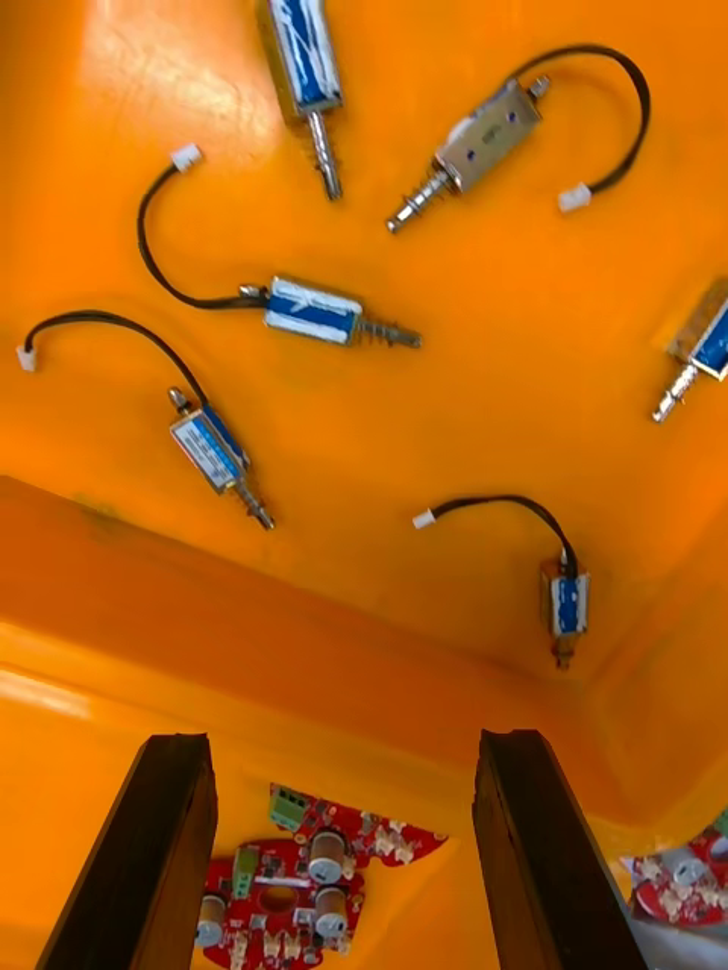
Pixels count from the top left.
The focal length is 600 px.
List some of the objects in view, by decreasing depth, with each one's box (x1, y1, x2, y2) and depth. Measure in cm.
1. red circuit board: [203, 840, 364, 970]; 31.5 cm
2. red circuit board: [271, 785, 447, 868]; 29.1 cm

